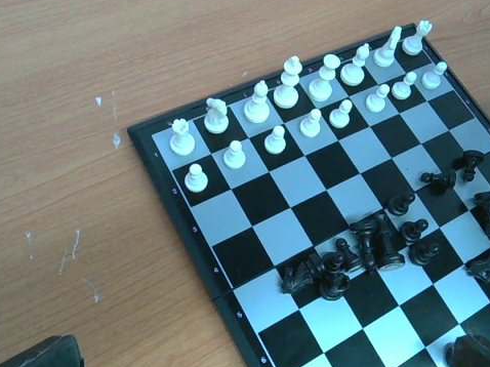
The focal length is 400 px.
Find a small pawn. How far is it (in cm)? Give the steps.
Pixel: (340, 117)
Opposite edges: (332, 125), (351, 105)
Apparent size = √((351 − 332)² + (125 − 105)²) = 28 px
Actual size ≈ 2.2 cm
Depth = focal length × actual size ÷ apparent size = 400 × 2.2 ÷ 28 = 31.4 cm
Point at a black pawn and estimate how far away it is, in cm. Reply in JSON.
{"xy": [422, 252], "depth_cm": 28.0}
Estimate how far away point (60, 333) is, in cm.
25.4
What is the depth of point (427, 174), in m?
0.307
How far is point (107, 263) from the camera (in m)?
0.273
